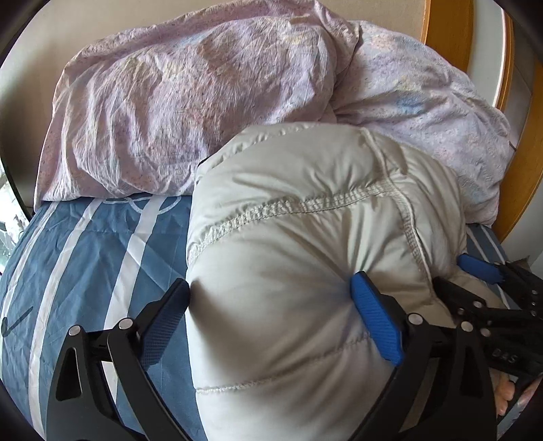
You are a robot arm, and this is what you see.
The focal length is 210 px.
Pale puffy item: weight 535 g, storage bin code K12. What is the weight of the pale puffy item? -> 535 g
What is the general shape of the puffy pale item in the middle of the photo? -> Bulging and rounded
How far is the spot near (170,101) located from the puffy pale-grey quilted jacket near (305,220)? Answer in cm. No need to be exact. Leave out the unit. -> 23
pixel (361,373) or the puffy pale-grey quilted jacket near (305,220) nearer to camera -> pixel (361,373)
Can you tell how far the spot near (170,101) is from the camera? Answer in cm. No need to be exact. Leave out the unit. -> 21
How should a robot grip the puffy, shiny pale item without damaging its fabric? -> Gently, without snagging the seams
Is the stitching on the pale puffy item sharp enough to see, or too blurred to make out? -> Sharp enough to see
